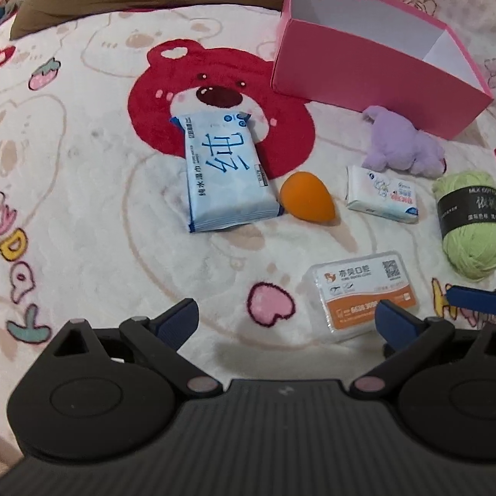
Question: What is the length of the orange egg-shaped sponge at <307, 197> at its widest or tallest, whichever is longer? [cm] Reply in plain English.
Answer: The true length of the orange egg-shaped sponge at <307, 197>, not its pixel size, is 5.5cm.

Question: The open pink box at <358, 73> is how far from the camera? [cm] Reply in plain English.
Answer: In this image, the depth of the open pink box at <358, 73> is roughly 27.7cm.

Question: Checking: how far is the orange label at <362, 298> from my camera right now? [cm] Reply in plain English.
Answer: Along the camera's viewing axis, the orange label at <362, 298> is 20.4cm out.

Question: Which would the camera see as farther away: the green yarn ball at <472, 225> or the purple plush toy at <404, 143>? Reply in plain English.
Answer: Seen from the camera, of the green yarn ball at <472, 225> and the purple plush toy at <404, 143> the further one is the purple plush toy.

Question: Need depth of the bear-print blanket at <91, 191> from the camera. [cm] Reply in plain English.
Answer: Along the camera's viewing axis, the bear-print blanket at <91, 191> is 21.8cm out.

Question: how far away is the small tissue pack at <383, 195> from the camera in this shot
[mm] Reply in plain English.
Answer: The small tissue pack at <383, 195> appears at a camera distance of 271mm.

